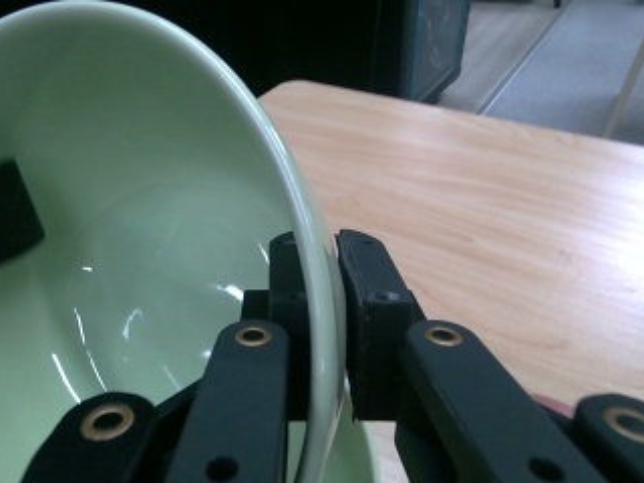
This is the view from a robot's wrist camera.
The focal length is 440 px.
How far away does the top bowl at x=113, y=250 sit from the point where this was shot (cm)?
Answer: 16.4 cm
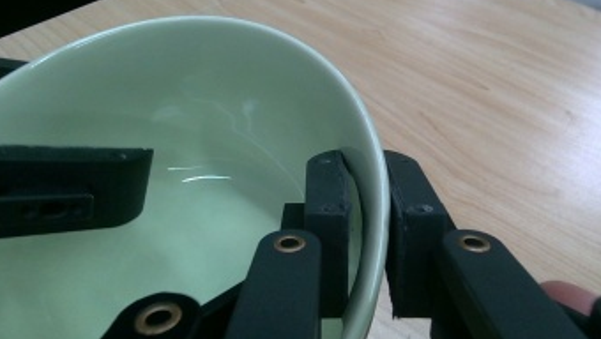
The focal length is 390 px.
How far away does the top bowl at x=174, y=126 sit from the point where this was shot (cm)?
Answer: 14.5 cm
